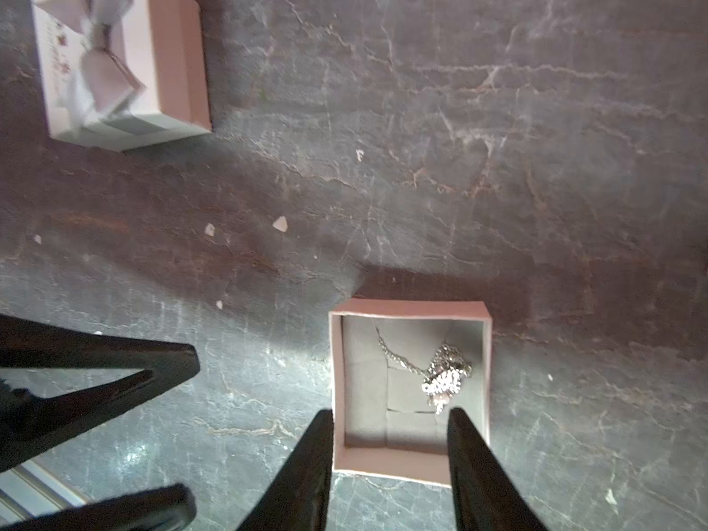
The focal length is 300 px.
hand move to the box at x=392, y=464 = right by 2 millimeters; down by 62 millimeters; forward by 27 millimeters
